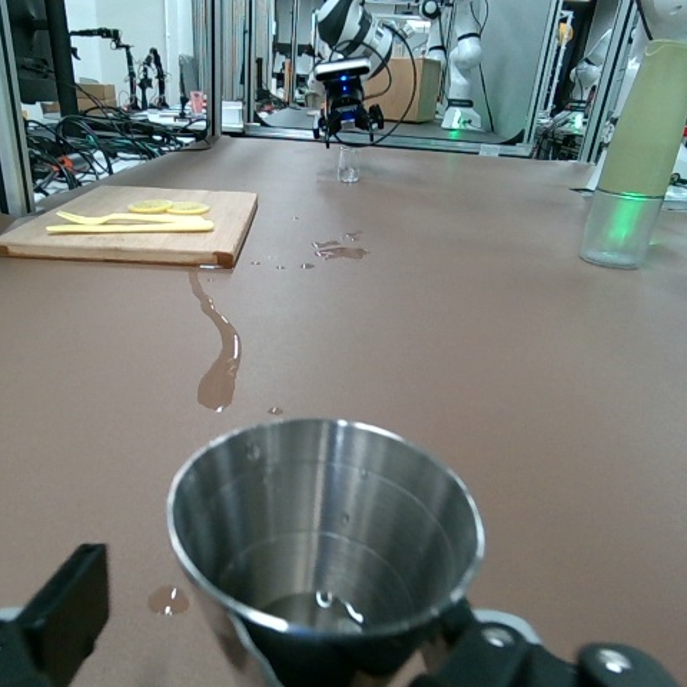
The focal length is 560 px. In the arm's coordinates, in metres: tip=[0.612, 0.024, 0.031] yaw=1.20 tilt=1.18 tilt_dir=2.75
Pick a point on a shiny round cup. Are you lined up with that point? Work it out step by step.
Shiny round cup: at (328, 540)
Where the gripper would land, going straight down: (262, 559)
Offset right in the picture ≈ 0.019 m
Offset up in the picture ≈ -0.001 m
Picture right, in the arm's axes = (cos(yaw), sin(yaw)) = (cos(1.20), sin(1.20)) = (0.362, 0.932)
Picture up, in the arm's axes = (-sin(yaw), cos(yaw)) = (-0.932, 0.362)
Move = offset right · picture right + offset up · picture up = 0.019 · (0.362, 0.932) + (-0.001) · (-0.932, 0.362) = (0.008, 0.017) m
New position = tip + move = (0.612, 0.024) + (0.008, 0.017) = (0.620, 0.041) m
Distance to move = √(0.008² + 0.017²) = 0.019 m
Lined up (within 0.02 m)? 0.019 < 0.02, so yes
